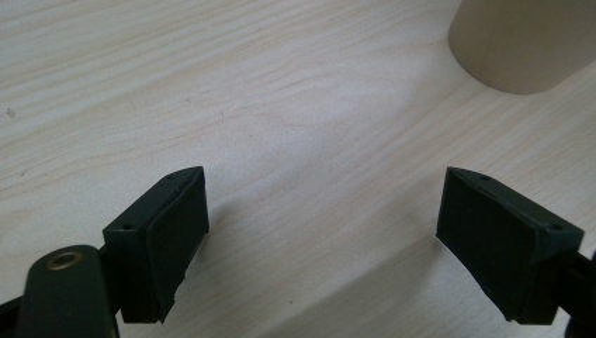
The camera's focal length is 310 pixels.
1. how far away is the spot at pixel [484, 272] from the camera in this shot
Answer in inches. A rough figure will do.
Around 3 inches.
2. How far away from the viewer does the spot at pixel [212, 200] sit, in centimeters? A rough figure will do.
Somewhere near 11 centimeters.
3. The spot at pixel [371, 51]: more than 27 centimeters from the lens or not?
No.
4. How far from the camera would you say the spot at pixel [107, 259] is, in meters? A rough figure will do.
The spot at pixel [107, 259] sits about 0.06 meters away.
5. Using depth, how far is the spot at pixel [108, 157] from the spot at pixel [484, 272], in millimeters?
About 127 millimeters, straight-line.
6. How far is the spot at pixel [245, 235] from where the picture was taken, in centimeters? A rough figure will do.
Maybe 10 centimeters.
